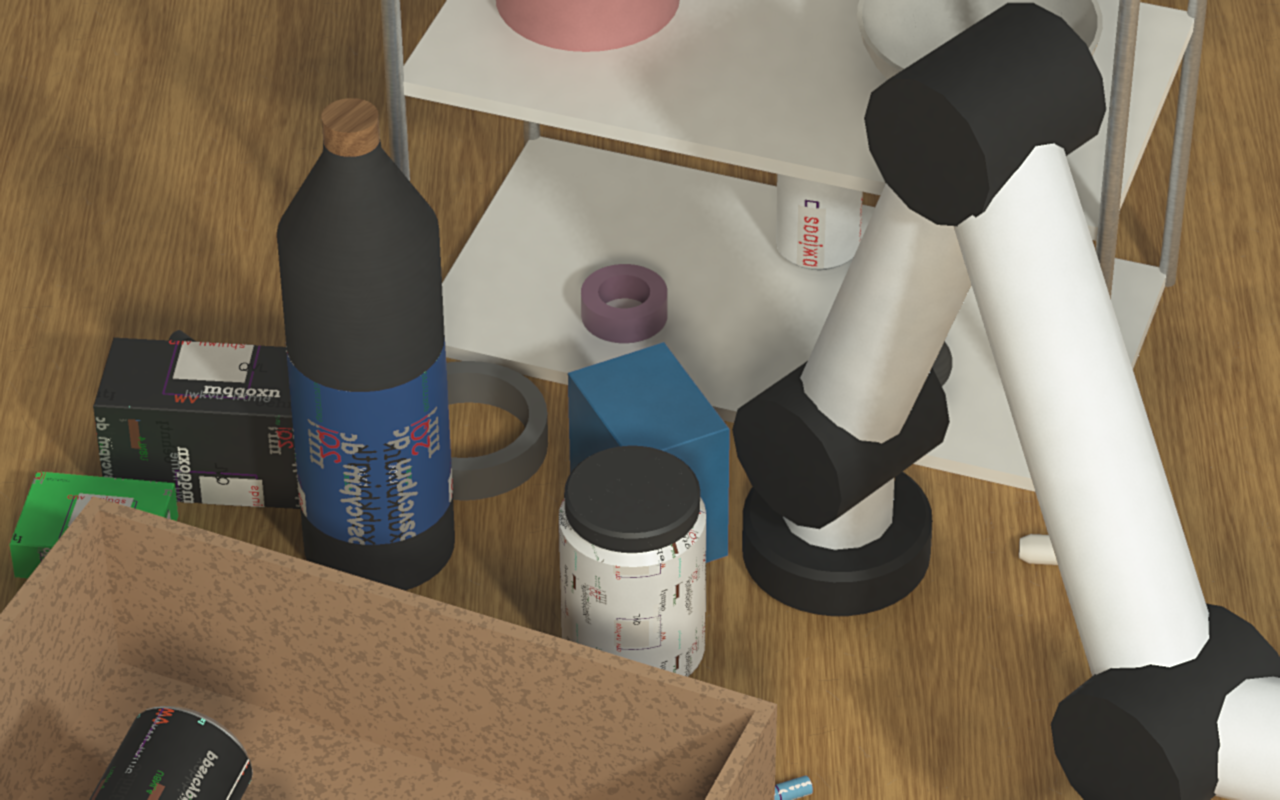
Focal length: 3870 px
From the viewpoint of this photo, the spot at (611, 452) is 7.0 feet away.
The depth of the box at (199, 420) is 7.3 feet.
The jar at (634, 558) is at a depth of 6.8 feet.
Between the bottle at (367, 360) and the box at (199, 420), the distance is 0.6 feet.
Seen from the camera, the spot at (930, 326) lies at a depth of 6.7 feet.
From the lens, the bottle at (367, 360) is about 6.9 feet away.
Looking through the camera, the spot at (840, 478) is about 7.0 feet away.
